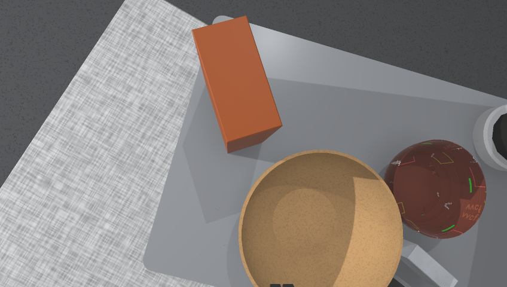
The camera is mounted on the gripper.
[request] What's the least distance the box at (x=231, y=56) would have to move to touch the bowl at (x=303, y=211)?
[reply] about 2.7 cm
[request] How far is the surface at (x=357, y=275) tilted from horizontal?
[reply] about 62°
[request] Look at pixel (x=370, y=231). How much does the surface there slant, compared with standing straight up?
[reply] about 34°
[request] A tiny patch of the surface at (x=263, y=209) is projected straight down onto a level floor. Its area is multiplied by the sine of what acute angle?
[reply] about 47°
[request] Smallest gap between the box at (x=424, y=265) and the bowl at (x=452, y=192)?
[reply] about 1.4 cm
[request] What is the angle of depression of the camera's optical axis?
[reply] about 83°
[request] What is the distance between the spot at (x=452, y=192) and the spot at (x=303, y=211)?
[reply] about 19.3 cm
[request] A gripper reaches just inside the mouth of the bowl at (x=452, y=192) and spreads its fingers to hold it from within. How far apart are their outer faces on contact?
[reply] about 11.0 cm
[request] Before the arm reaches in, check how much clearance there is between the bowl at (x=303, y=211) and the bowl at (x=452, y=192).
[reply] about 0.8 cm
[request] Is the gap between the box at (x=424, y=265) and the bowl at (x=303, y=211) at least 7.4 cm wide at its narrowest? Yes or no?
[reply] no
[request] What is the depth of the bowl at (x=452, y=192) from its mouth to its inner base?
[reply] about 5.0 cm
